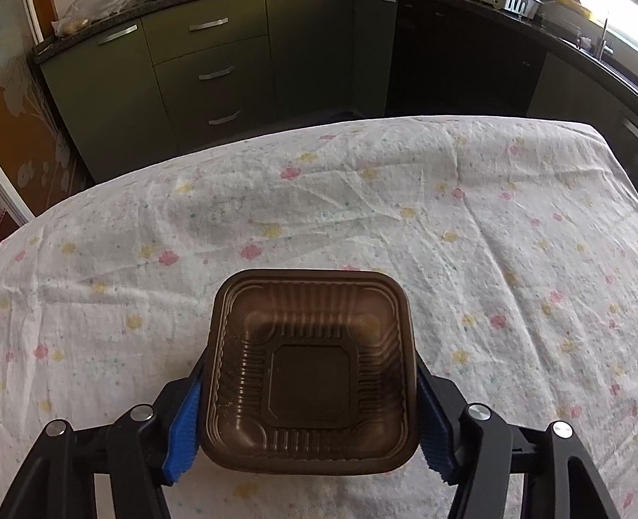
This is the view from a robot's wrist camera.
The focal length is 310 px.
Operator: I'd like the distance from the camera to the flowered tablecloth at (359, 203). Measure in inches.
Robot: 6.3 in
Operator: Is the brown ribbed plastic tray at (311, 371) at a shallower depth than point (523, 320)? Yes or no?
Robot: yes
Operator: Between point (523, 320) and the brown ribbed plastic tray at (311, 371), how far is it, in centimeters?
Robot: 11.1 cm
